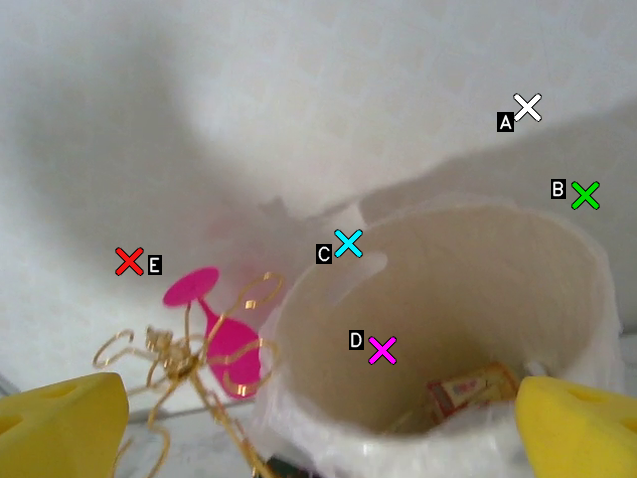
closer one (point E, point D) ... point D
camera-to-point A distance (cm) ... 40.4
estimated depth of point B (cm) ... 45.0
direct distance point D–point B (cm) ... 29.5
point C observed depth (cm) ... 42.8
